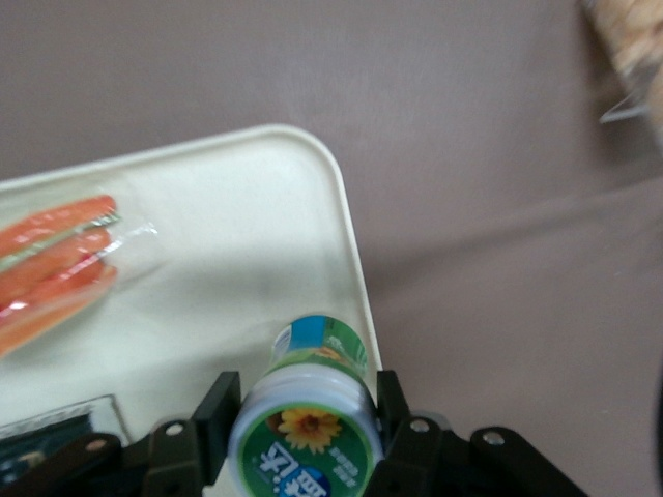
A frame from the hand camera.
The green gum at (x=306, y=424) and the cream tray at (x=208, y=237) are 4.8 inches apart.
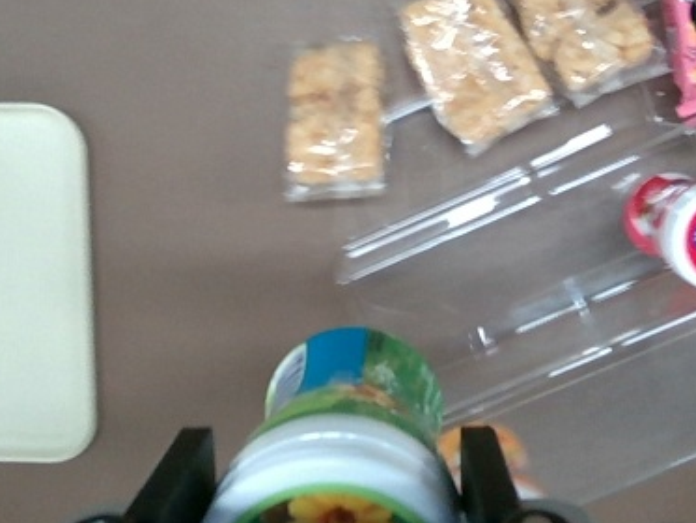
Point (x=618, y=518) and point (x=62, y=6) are 22.1 inches apart.
